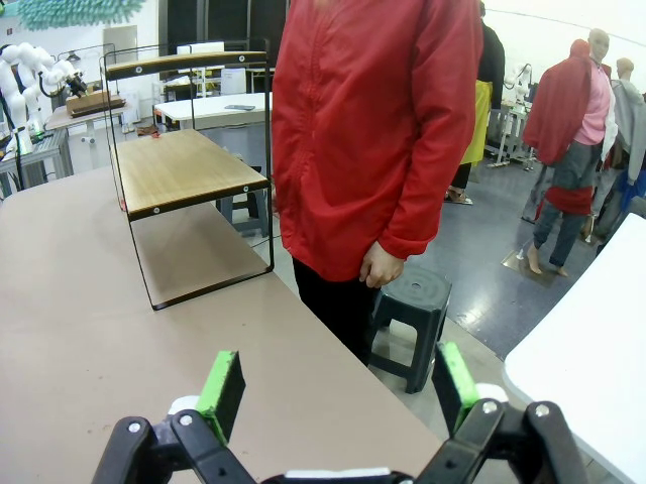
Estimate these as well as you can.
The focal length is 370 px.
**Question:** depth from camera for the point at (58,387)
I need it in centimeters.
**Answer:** 35.4

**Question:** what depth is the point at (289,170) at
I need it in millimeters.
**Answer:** 750

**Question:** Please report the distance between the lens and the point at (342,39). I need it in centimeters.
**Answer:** 55.4

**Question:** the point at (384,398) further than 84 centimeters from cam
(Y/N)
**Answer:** N

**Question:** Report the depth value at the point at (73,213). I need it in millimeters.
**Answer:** 754

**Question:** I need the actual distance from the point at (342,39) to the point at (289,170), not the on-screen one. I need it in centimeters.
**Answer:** 29.7

